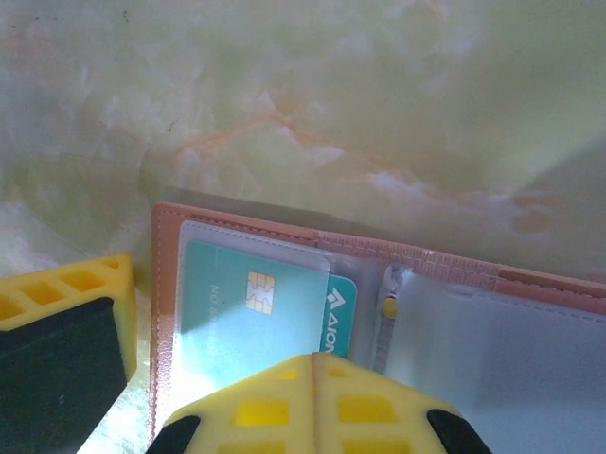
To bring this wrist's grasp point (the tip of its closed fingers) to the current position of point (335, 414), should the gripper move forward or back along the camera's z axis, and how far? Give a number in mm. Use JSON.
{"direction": "back", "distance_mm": 29}

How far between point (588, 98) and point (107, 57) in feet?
0.48

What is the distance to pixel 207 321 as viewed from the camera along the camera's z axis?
113 millimetres

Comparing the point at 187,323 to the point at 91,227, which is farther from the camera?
the point at 91,227

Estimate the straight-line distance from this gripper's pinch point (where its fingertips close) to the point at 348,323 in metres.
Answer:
0.01

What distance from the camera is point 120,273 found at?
11.5cm

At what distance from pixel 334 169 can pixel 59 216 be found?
124mm

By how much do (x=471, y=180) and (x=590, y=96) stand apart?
0.089 ft

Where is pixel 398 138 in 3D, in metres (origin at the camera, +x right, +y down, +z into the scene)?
(0.023, -0.022, 0.091)

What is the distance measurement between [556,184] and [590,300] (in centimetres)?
2.5

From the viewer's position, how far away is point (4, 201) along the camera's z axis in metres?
0.17

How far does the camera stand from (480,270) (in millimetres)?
82

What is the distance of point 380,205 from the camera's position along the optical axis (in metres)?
0.10

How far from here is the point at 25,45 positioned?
5.92 inches

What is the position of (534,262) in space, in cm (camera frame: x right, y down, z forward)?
(5.1, 0.8, 8.1)

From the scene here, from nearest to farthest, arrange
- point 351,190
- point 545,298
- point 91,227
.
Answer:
point 545,298, point 351,190, point 91,227

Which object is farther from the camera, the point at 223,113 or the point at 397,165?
the point at 223,113

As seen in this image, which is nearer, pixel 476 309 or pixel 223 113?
pixel 476 309

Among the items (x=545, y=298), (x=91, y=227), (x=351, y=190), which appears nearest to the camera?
(x=545, y=298)

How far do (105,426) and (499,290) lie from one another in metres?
0.17

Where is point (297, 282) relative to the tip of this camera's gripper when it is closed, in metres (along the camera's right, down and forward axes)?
(-0.004, -0.022, 0.005)

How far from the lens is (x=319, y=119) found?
99 mm

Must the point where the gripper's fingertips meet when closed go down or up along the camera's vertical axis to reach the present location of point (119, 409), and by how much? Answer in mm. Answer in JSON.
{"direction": "down", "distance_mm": 39}

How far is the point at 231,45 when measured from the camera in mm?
109

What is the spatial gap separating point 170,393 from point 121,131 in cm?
9.5

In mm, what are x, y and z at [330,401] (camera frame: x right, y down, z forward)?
(5, 32, 68)

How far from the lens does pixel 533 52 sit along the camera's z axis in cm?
7.7
